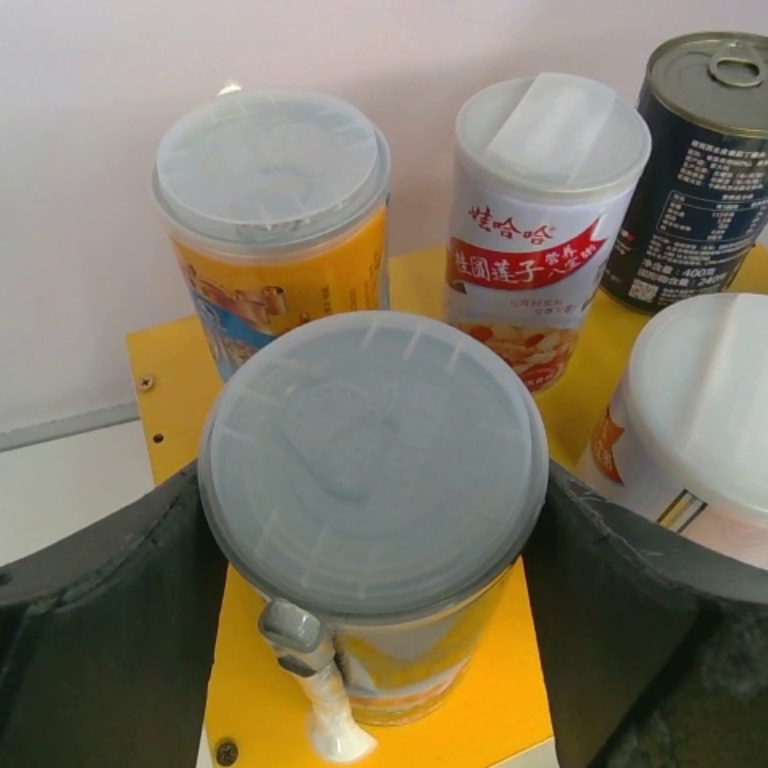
Question: The grey-lidded can at (738, 108) won't move. To reach it, does the pale lid at (375, 452) go up or down in the image? Format: JSON
Answer: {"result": "up"}

Question: Is the pale lid at (375, 452) too wide for gripper fingers that max out at 28 millimetres? Format: JSON
Answer: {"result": true}

Question: If the gripper picked up the pale lid at (375, 452), would it bring it closer to the camera or farther from the camera to place it at the grey-lidded can at (738, 108)? Format: JSON
Answer: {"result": "farther"}

Question: If the camera stays put, does the grey-lidded can at (738, 108) need to go right or left to end up horizontally centred? Format: JSON
Answer: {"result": "left"}

Question: With the grey-lidded can at (738, 108) as the reference, is the white-red can at (552, 151) to its left or right in the image? Format: JSON
Answer: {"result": "left"}

Question: Horizontal direction for moving the pale lid at (375, 452) to the white-red can at (552, 151)? (left/right)
Format: JSON
Answer: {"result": "right"}

Question: If you start at the pale lid at (375, 452) and move toward the white-red can at (552, 151) in the picture, do you go down or up? Format: JSON
Answer: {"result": "up"}

